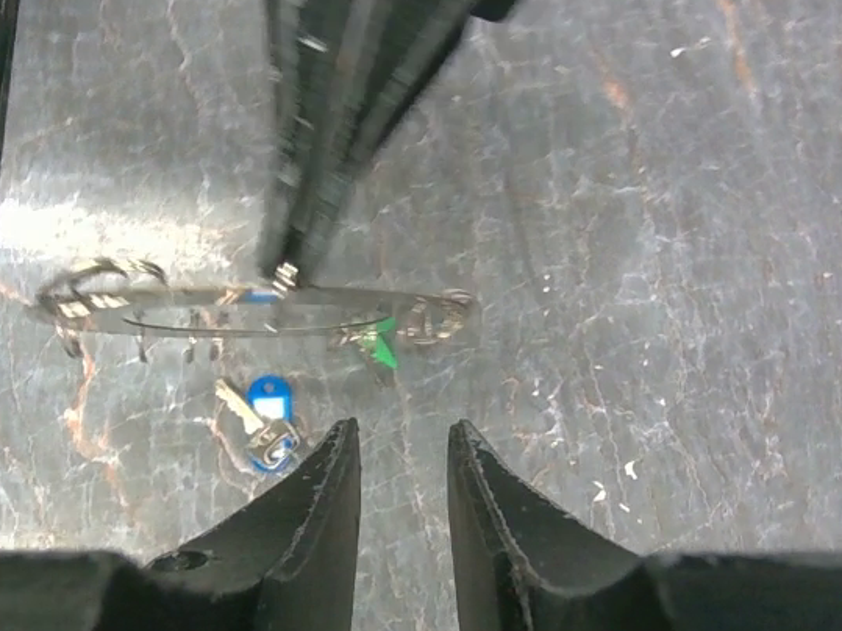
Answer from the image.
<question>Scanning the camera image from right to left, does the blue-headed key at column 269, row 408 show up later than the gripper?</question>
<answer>Yes</answer>
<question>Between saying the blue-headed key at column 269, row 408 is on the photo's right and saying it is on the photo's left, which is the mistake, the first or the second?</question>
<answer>The first</answer>
